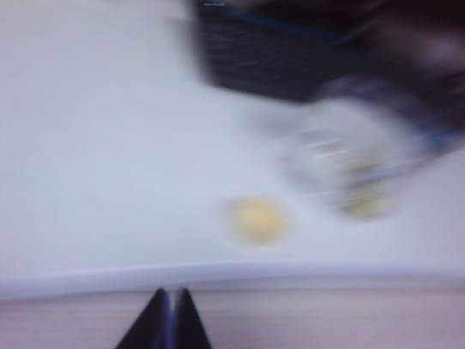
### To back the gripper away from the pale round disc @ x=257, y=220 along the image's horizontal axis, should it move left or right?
left

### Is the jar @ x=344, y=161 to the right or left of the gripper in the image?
right

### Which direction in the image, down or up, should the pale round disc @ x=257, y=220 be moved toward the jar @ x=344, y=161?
up

